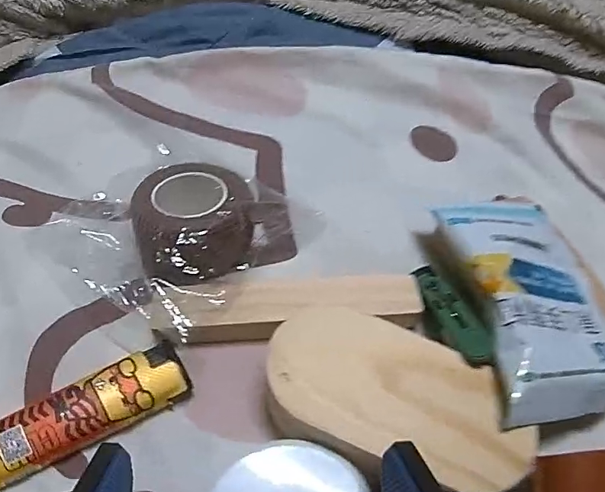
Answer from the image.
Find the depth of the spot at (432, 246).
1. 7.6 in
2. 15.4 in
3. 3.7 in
1
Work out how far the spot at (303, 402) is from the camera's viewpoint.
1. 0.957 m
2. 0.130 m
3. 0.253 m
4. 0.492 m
2
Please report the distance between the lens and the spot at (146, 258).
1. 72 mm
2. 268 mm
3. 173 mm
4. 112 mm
3
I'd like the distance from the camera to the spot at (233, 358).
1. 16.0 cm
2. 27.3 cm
1
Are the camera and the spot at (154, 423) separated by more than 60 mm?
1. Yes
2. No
1
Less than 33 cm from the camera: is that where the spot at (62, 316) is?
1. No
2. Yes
2
